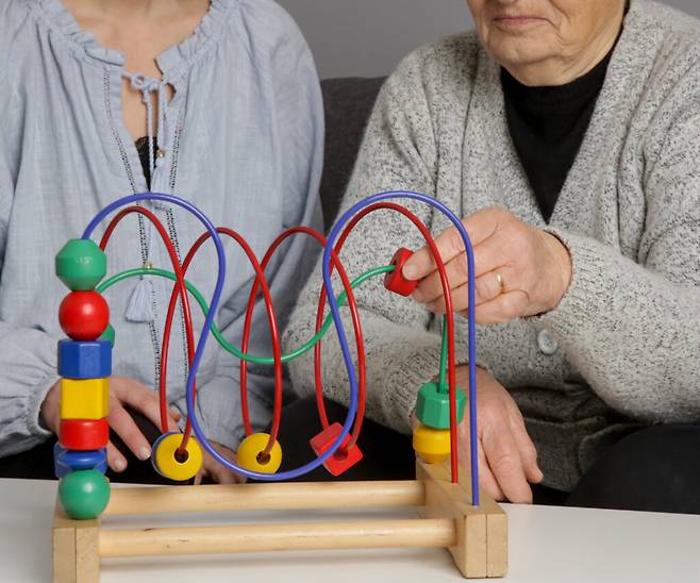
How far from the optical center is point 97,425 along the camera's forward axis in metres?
0.82

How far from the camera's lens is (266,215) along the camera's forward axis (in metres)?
1.51

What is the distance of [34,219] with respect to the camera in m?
1.42

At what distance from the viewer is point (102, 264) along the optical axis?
2.63 feet

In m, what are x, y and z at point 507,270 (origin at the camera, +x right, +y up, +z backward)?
(0.13, 0.02, -0.92)

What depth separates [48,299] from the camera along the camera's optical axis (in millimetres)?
1406

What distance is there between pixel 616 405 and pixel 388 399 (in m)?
0.25

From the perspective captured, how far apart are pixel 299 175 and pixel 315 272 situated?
24 cm

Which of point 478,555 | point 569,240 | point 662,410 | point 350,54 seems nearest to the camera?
point 478,555

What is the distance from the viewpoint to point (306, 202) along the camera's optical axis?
1585 mm

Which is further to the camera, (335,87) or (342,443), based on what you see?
(335,87)

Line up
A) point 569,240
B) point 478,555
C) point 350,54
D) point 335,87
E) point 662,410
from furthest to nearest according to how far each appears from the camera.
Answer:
point 350,54 > point 335,87 > point 662,410 > point 569,240 > point 478,555

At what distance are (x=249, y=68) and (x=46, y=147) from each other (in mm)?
301

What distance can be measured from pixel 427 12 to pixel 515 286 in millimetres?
1520

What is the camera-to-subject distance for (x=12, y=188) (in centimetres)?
143

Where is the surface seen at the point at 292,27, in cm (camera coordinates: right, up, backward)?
(-8, 38, -158)

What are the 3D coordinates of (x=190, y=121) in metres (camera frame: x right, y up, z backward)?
(-0.21, 0.23, -1.47)

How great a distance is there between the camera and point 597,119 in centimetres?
133

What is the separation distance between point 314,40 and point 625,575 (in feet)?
5.75

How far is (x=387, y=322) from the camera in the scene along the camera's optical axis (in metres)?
1.34

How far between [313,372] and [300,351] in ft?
1.76
